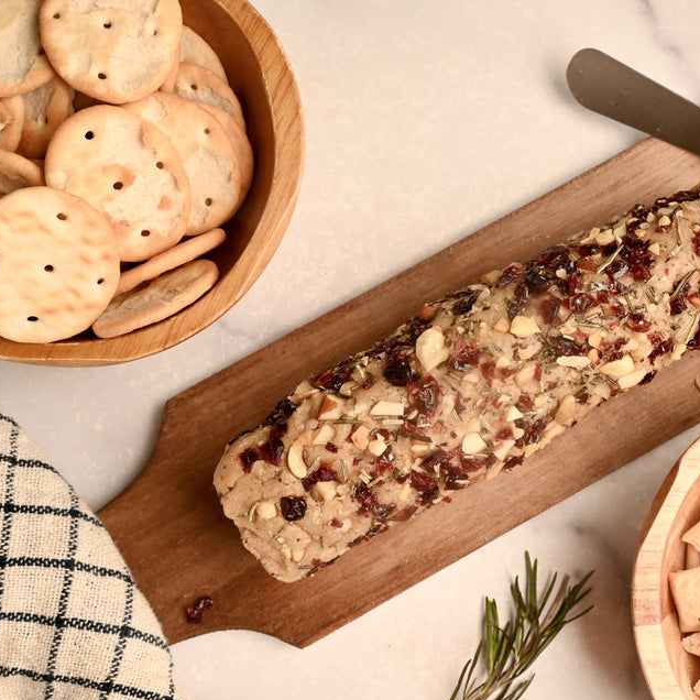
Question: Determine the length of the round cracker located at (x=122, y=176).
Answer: 5.5cm.

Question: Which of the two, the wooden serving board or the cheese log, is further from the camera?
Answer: The wooden serving board.

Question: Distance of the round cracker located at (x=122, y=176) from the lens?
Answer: 38.6cm.

